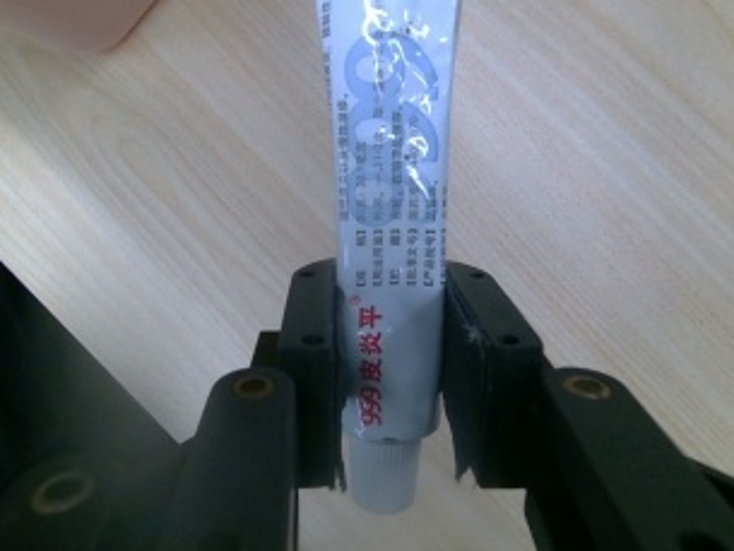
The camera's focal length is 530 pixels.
Prompt: How far is the tube at column 391, row 186 from where the picture was taken?
Response: 8.7 cm.

Prompt: Along the viewing direction, how far away is the point at column 258, row 87?
Response: 18.8 cm.

Prompt: distance camera the point at column 715, row 109
Response: 17.8 cm.

